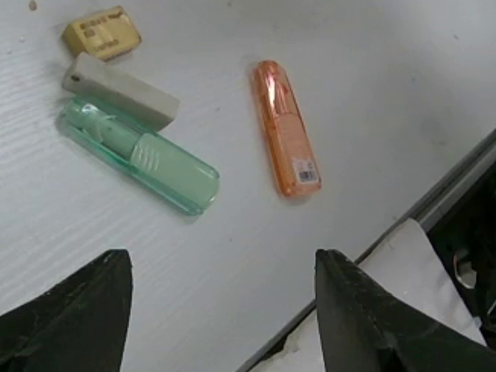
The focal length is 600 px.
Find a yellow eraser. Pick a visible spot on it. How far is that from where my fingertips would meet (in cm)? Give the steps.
Where the fingertips would meet: at (219, 261), depth ≈ 14.9 cm
Yellow eraser: at (105, 35), depth ≈ 29.3 cm
Ahead = object depth - fingertip depth = 29.3 - 14.9 = 14.4 cm
Right of the fingertips ≈ -6.2 cm
Down from the fingertips ≈ -9.6 cm
Distance = √(ahead² + right² + down²) = √(14.4² + (-6.2)² + (-9.6)²) = 18.4 cm
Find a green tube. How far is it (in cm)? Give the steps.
Location: (97, 126)
Opposite edges: (66, 104), (213, 199)
Size in pixels = √((213 - 66)² + (199 - 104)²) = 175 px
Actual size ≈ 8.5 cm
Distance = focal length · actual size / size in pixels = 600 · 8.5 / 175 = 29.1 cm
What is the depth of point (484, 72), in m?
0.524
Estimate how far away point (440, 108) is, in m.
0.469
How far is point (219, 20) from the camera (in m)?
0.357
